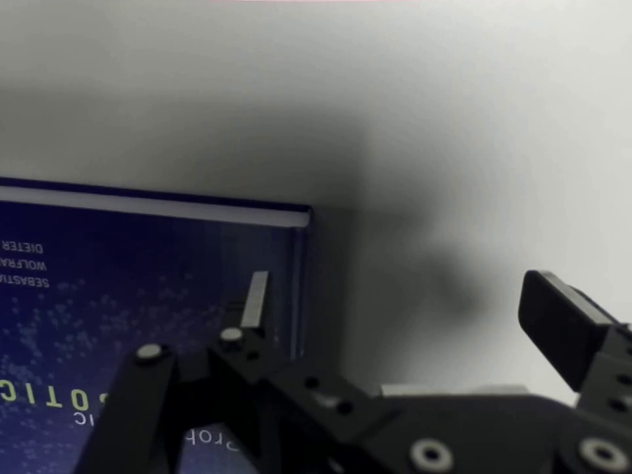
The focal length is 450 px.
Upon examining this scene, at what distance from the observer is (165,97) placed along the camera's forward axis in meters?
0.23

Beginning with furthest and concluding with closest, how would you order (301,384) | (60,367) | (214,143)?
(60,367), (214,143), (301,384)

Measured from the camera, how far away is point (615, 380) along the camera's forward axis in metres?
0.09

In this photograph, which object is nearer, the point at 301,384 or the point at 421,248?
the point at 301,384

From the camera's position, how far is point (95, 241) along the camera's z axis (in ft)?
0.74

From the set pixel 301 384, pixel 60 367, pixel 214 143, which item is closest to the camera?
pixel 301 384

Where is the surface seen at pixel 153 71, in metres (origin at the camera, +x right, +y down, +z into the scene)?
(-0.082, -0.083, 0.225)

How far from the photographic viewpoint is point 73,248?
22.7 cm

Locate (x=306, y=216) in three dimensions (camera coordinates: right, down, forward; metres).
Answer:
(-0.005, -0.011, 0.234)

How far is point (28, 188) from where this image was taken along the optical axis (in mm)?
253

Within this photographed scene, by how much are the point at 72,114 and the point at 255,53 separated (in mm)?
105

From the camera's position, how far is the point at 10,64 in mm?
232

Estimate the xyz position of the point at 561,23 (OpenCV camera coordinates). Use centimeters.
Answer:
(10.7, -9.3, 19.8)

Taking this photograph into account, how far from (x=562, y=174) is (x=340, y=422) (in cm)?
19.2

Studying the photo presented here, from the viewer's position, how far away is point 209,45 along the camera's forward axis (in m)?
0.22

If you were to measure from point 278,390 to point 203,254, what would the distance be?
0.14 metres

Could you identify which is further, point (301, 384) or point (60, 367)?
point (60, 367)

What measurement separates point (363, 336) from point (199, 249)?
10.9 centimetres

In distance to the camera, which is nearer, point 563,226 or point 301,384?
point 301,384

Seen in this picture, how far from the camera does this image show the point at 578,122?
0.21 metres

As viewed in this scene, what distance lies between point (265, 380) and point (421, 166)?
16.1 cm

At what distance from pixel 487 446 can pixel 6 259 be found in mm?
249

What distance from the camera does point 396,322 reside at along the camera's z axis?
0.849ft
